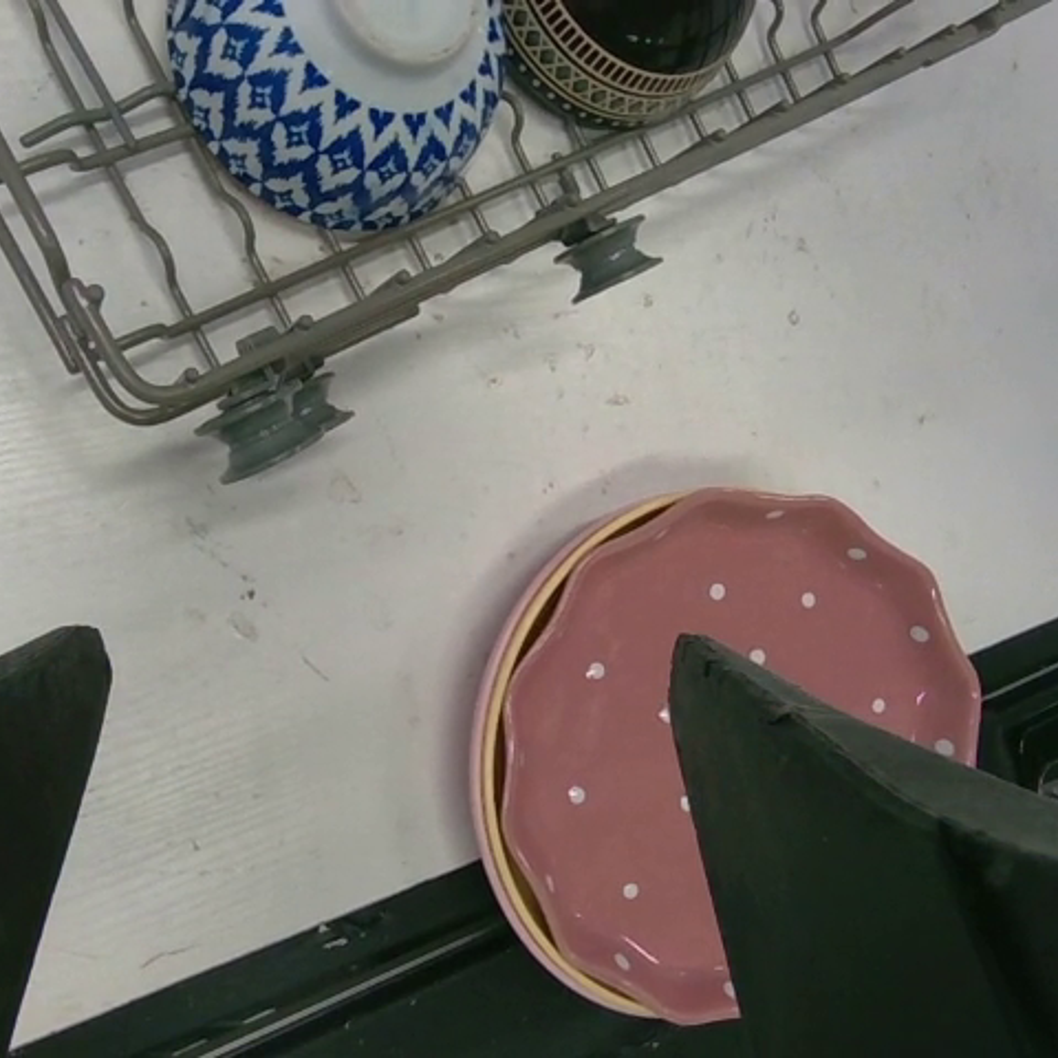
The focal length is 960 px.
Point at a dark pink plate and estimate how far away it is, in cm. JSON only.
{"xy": [763, 571], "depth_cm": 36.1}
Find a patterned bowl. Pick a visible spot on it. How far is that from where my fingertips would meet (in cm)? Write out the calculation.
Where the fingertips would meet: at (385, 649), depth ≈ 14.9 cm
Patterned bowl: at (336, 89), depth ≈ 28.0 cm
Ahead = object depth - fingertip depth = 28.0 - 14.9 = 13.1 cm
Right of the fingertips ≈ -1.9 cm
Down from the fingertips ≈ -15.0 cm
Total distance = √(ahead² + right² + down²) = √(13.1² + (-1.9)² + (-15.0)²) = 20.0 cm
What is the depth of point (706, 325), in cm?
40.2
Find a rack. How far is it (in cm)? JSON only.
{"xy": [239, 296], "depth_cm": 32.4}
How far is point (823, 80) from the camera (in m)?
0.43
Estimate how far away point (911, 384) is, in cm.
44.9
